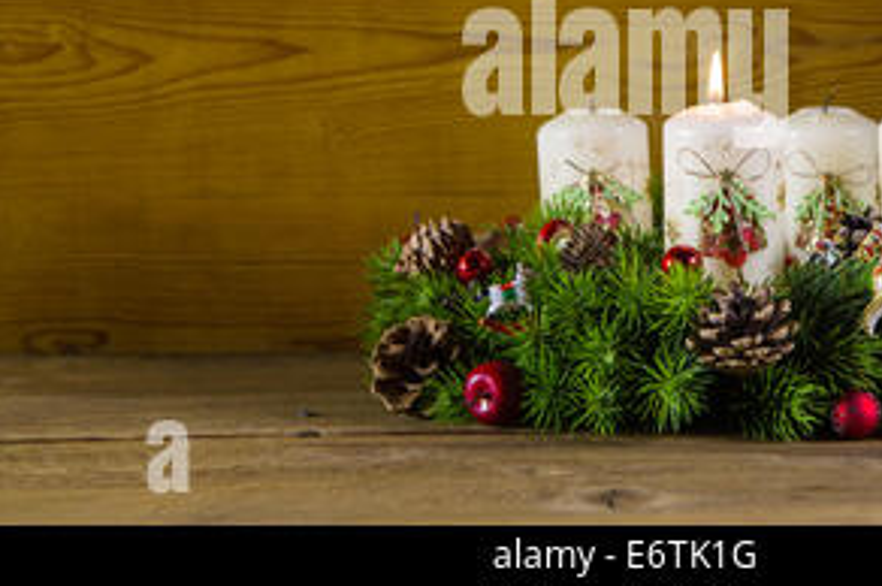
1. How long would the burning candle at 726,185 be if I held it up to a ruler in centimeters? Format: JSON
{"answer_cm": 11.0}
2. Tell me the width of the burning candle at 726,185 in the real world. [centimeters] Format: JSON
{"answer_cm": 5.7}
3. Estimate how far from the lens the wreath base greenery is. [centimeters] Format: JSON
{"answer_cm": 104.2}
